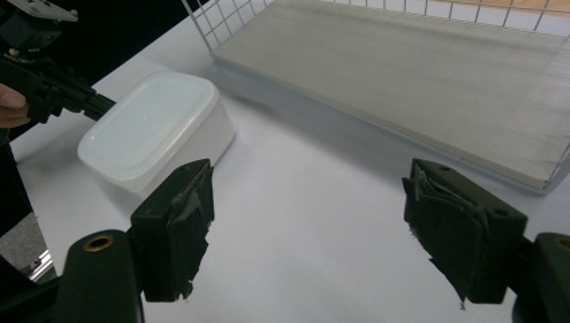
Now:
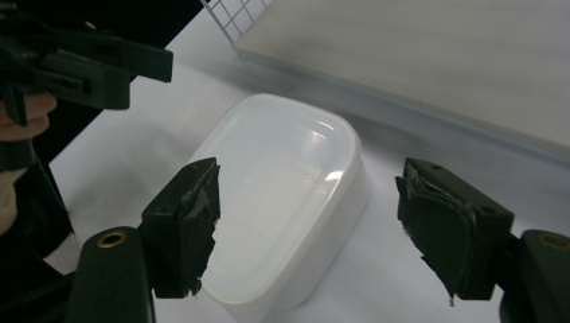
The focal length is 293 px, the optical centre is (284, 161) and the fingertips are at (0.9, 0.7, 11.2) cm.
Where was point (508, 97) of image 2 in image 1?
[422, 112]
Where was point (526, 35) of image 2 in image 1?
[437, 70]
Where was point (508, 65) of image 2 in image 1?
[424, 89]
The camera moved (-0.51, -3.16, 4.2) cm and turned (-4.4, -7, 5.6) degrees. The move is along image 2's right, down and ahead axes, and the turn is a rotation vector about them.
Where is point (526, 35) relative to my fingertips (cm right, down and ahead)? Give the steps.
Match in image 1: (437, 70)
Lens distortion: small
With the camera's turn undone = (437, 70) rotated by (4.4, 7, -5.6) degrees = (479, 18)
Parallax in x = 479 − 526 = -47 px
Pixels from centre = 479 − 284 = 195 px
Depth = (focal length × move right − pixels from centre × move ahead) ÷ parallax = (293 × (-0.51) − 195 × 4.2) ÷ (-47) = (-149.43 − 819) ÷ (-47) = -968.43 ÷ (-47) = 20.6 cm
Right of the camera ≈ 17.2 cm
Down from the camera ≈ -8.9 cm
Offset = (right, down, depth) − fingertips = (17.2, -8.9, 20.6) − (0.9, 0.7, 11.2) = (16.3, -9.6, 9.4) cm
Would the fingertips close on that exact spot? no
